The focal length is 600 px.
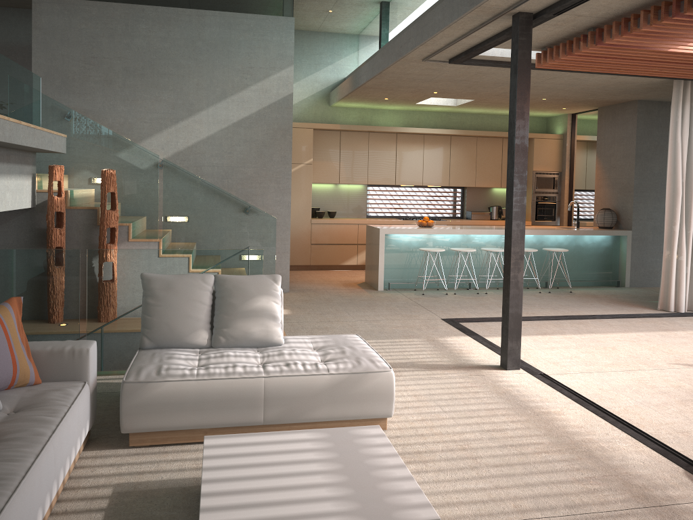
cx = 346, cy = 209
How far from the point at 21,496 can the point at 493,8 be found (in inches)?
174

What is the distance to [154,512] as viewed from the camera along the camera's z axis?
2.72 meters

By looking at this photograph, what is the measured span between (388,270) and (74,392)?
238 inches

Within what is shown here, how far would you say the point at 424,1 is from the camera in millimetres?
7512

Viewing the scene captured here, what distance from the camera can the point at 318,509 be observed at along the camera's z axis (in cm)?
232

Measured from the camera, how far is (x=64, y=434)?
2744 millimetres

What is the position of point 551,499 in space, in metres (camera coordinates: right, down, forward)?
(1.00, 1.41, 2.92)

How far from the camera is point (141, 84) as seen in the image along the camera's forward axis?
25.7 feet

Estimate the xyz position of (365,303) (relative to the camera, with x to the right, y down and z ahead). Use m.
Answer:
(0.25, 1.20, 7.66)

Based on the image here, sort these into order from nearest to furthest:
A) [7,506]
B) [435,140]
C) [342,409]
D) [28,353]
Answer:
[7,506] < [28,353] < [342,409] < [435,140]

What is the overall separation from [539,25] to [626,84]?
3516mm

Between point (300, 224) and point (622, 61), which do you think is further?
point (300, 224)

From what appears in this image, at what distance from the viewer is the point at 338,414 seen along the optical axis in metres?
3.56

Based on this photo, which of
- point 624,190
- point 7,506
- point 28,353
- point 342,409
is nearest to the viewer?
point 7,506

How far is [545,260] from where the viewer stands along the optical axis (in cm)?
933

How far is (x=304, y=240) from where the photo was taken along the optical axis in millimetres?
10422

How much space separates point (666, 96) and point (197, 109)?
6871 mm

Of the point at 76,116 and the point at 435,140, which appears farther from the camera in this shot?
the point at 435,140

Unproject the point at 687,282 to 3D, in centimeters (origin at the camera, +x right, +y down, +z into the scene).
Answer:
(433, 91, 758)

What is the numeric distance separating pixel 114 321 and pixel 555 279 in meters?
6.78

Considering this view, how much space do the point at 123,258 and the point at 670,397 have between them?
426cm

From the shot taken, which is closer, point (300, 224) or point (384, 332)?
point (384, 332)

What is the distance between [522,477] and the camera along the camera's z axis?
314 centimetres
